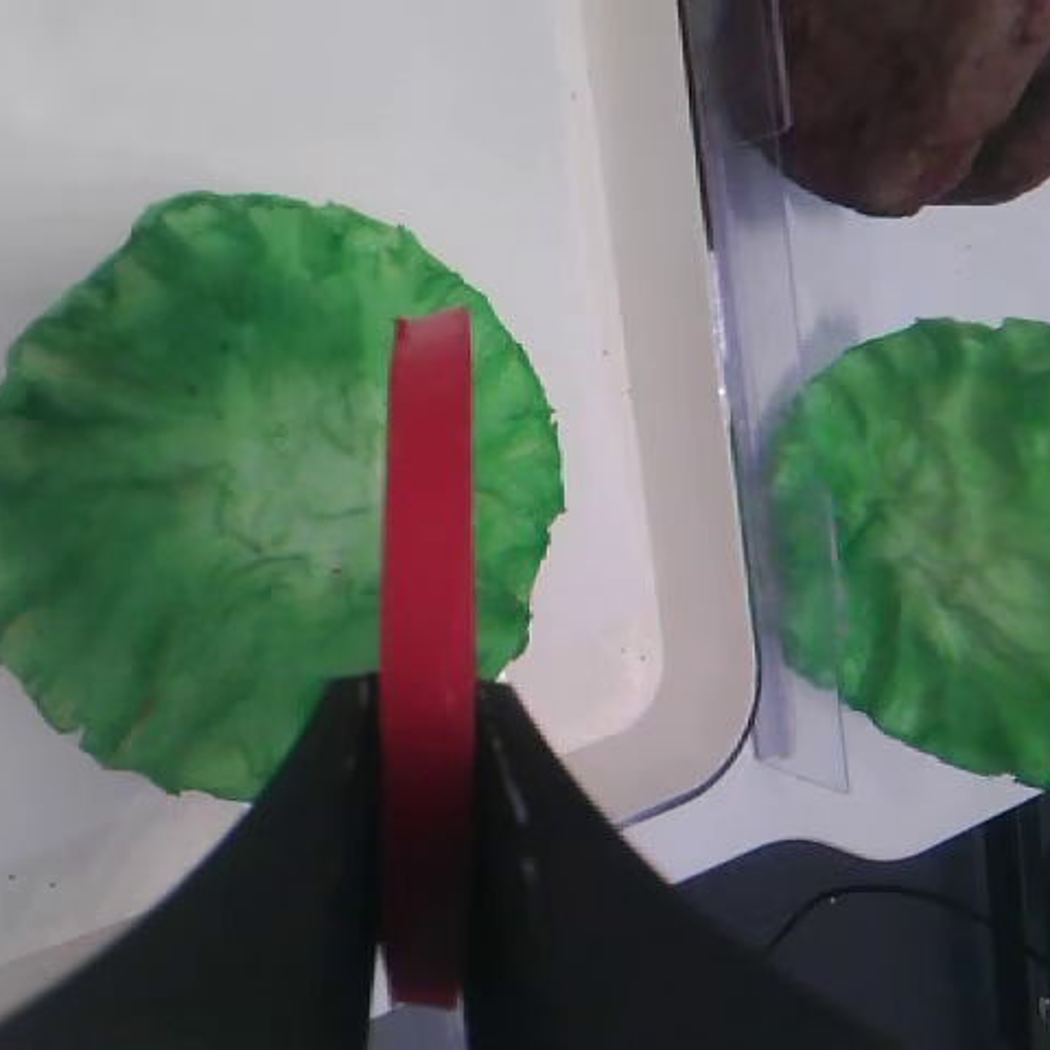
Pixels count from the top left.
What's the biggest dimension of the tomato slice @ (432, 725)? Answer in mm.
Estimated 70 millimetres.
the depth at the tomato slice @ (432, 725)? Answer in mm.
Around 96 millimetres.
